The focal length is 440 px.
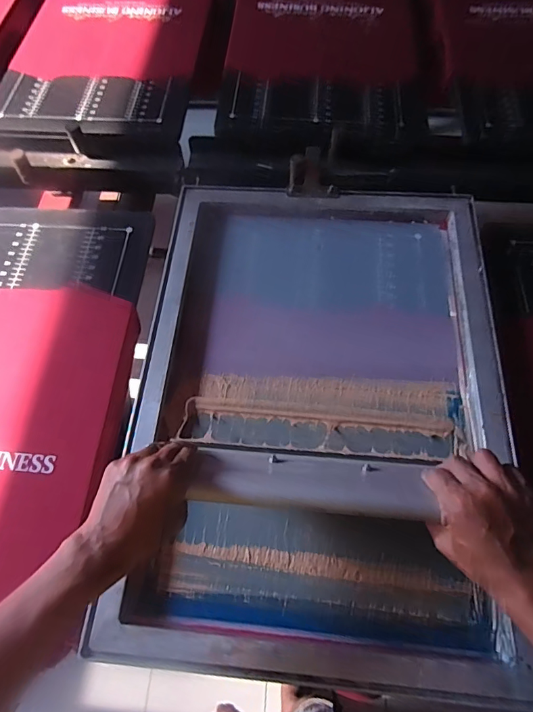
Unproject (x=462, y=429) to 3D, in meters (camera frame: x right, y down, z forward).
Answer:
(0.246, 0.092, 0.558)

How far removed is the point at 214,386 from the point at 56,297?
29.1cm

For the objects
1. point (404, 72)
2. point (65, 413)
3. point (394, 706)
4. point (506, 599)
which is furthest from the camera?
point (394, 706)

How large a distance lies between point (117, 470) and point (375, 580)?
30.7 centimetres

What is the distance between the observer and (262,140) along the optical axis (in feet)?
2.668

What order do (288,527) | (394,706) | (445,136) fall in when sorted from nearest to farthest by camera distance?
(288,527) → (445,136) → (394,706)

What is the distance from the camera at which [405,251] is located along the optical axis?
68.9cm

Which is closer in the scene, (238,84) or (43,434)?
(43,434)

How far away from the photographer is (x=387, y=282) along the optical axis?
67.1 centimetres

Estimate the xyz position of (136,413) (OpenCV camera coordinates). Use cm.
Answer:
(-16.6, 7.4, 55.4)

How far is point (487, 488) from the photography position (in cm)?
37.4

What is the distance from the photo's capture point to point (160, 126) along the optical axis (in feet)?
2.725

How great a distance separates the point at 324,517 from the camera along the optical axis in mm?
519

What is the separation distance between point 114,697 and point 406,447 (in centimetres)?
104.9

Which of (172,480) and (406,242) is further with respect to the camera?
(406,242)

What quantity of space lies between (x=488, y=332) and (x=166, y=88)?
765 mm

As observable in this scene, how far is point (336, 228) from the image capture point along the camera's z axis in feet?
2.334

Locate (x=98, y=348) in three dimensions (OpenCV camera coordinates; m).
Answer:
(-0.236, -0.011, 0.611)

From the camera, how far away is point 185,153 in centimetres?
78.8

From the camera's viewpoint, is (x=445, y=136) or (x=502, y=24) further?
(x=502, y=24)

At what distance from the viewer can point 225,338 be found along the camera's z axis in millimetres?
636

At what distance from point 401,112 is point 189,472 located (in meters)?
0.779

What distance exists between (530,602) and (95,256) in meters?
0.683
